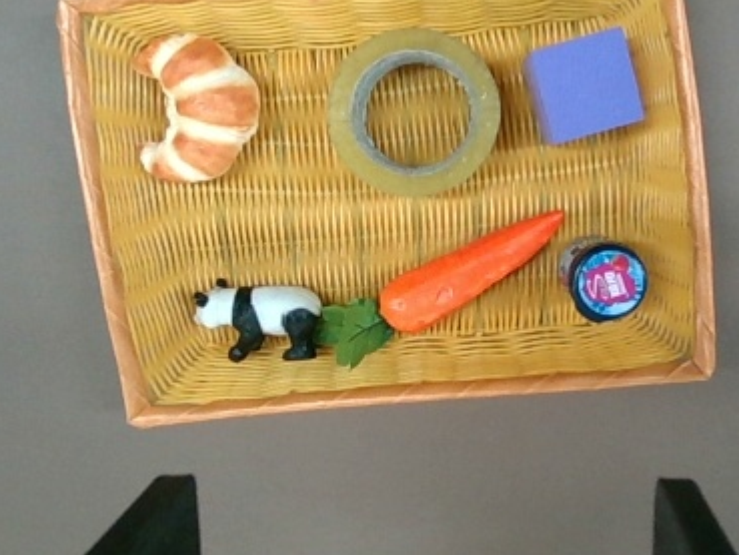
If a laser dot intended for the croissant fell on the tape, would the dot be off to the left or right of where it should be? right
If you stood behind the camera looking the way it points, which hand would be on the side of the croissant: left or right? left
